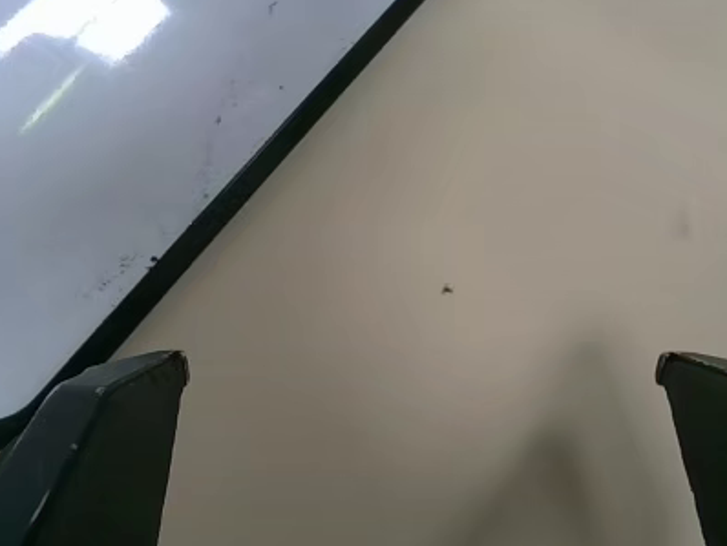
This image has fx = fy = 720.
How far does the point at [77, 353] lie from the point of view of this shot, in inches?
4.6
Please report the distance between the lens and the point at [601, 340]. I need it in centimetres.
13.1
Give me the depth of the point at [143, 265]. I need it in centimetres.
12.4
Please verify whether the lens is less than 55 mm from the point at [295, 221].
No.
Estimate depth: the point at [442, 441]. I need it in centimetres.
12.0
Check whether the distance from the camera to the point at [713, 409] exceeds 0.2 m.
No.
